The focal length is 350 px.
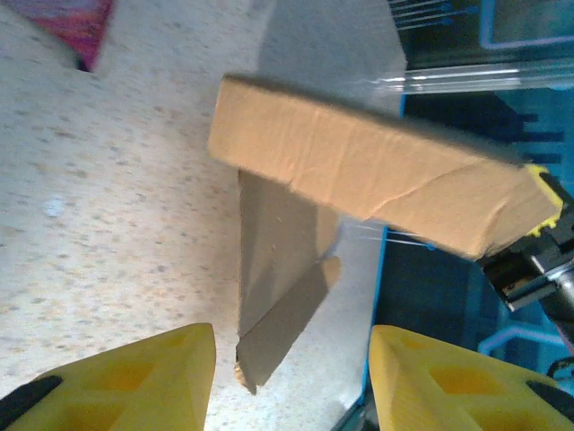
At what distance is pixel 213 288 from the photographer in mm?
255

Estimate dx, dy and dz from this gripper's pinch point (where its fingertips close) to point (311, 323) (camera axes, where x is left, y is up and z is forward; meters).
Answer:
(-0.029, -0.099, 0.334)

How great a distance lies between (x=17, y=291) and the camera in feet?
0.468

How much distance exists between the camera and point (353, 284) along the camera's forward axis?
57.2 cm

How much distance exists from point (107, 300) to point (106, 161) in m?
0.071

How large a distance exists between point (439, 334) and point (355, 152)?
0.677m

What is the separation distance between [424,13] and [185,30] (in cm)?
54.3

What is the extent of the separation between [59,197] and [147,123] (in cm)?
6.1

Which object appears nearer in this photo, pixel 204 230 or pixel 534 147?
pixel 204 230

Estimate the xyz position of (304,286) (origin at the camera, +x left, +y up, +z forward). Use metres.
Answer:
(-0.020, -0.080, 0.392)

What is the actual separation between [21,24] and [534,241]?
0.309 meters

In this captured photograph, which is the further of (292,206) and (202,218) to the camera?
(292,206)

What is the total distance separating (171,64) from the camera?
200mm

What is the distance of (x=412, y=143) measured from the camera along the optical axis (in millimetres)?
140

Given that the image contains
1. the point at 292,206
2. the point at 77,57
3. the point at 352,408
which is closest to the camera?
the point at 77,57

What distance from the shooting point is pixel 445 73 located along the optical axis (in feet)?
2.437

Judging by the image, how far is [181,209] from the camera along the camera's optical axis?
22.0 cm

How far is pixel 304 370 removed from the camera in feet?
1.388

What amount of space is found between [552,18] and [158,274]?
0.712 meters

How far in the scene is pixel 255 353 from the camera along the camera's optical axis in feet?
1.022

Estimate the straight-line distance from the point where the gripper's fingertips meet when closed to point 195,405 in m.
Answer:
0.028

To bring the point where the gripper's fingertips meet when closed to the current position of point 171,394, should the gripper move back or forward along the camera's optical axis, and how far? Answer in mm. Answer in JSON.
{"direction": "back", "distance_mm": 30}

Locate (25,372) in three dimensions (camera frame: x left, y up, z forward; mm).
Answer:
(112, -67, 148)

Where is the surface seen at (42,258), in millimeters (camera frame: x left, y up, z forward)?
(106, -19, 150)

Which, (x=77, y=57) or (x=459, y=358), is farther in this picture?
(x=77, y=57)

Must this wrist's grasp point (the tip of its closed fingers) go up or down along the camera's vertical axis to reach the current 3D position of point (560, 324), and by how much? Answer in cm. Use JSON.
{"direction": "down", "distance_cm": 4.9}

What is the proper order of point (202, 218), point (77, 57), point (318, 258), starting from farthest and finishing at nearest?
point (318, 258) → point (202, 218) → point (77, 57)
